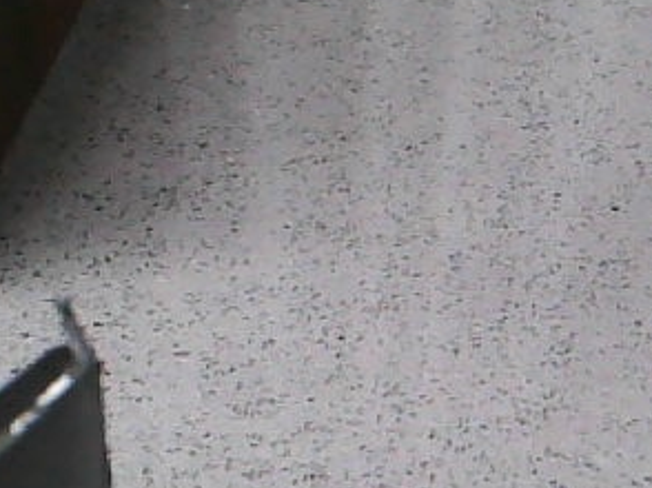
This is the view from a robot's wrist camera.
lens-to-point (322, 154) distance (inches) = 15.4
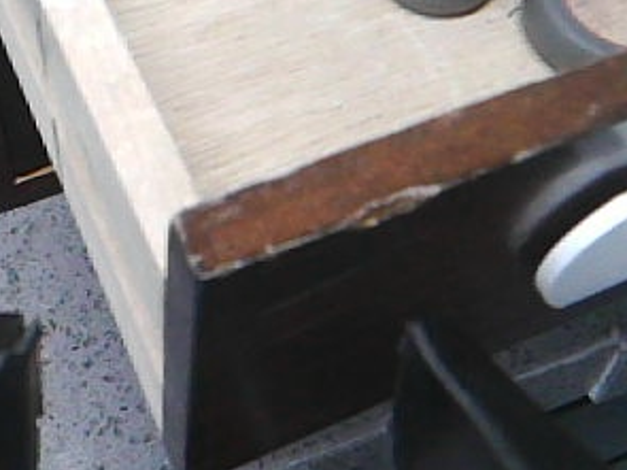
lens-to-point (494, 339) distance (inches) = 7.4
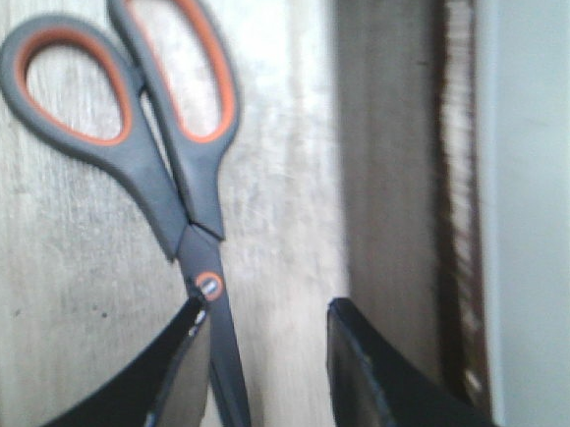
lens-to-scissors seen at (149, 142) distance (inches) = 7.1
